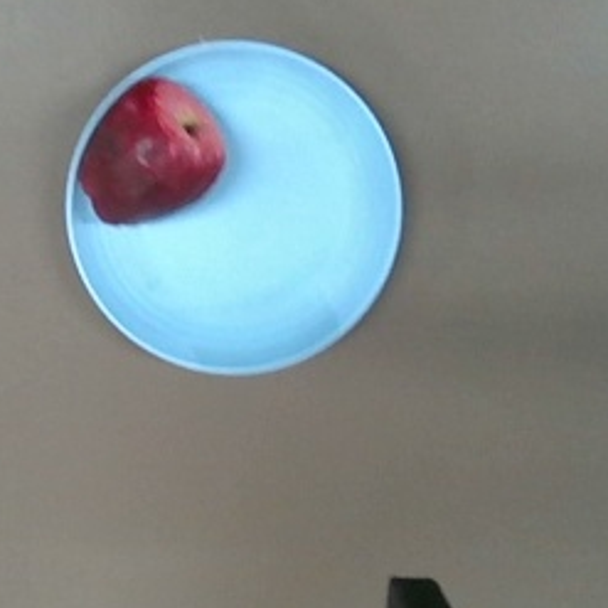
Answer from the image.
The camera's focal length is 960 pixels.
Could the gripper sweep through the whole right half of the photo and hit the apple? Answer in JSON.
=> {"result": "no"}
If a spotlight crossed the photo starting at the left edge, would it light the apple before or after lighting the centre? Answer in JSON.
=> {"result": "before"}
